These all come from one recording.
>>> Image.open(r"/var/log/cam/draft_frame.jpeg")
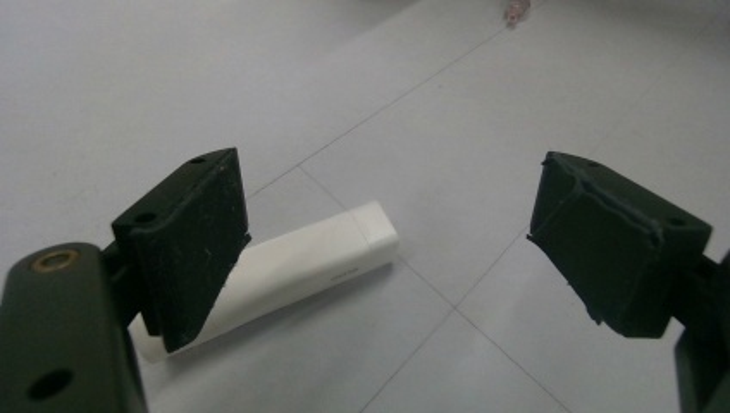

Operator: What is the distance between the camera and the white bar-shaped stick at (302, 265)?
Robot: Looks like 4.9 in.
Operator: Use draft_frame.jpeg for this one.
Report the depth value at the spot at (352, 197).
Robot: 6.5 in, roughly.
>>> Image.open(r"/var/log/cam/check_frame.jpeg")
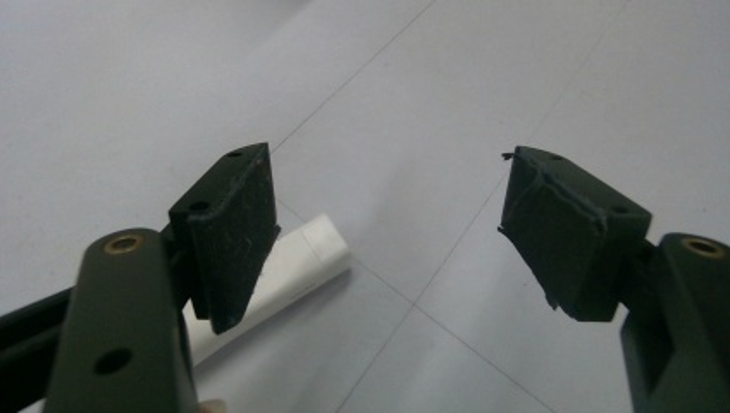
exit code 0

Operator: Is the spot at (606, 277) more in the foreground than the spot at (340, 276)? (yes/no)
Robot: Yes
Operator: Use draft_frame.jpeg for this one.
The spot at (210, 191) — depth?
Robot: The depth is 3.3 in.
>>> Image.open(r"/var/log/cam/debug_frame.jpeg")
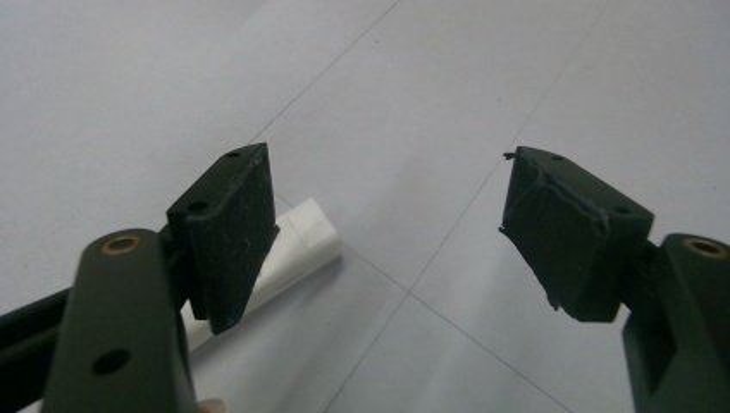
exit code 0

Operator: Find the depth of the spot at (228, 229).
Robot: Depth: 3.3 in.
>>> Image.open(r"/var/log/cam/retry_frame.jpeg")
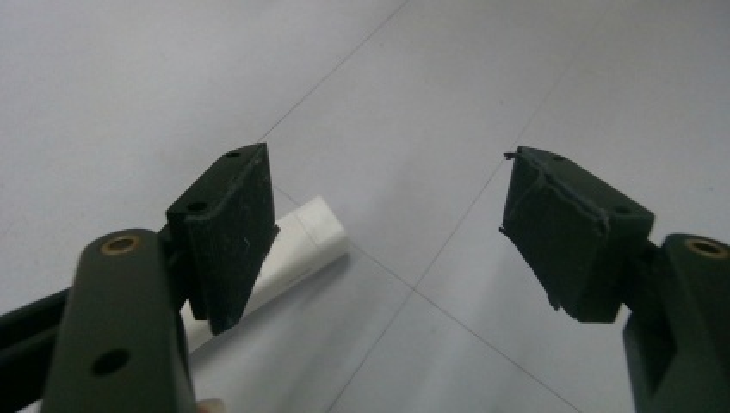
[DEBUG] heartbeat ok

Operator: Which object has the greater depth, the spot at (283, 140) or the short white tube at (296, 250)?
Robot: I'd go with the spot at (283, 140).
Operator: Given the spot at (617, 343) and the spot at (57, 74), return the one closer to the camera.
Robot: the spot at (617, 343)
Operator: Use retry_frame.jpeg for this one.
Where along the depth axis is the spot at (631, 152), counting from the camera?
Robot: 6.6 in or so.
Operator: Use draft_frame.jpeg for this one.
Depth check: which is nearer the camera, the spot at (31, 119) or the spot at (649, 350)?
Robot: I'd say the spot at (649, 350).
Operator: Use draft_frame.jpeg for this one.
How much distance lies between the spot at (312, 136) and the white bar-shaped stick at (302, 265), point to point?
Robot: 3.1 in
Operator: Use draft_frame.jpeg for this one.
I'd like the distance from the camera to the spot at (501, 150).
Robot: Close to 7.3 in.
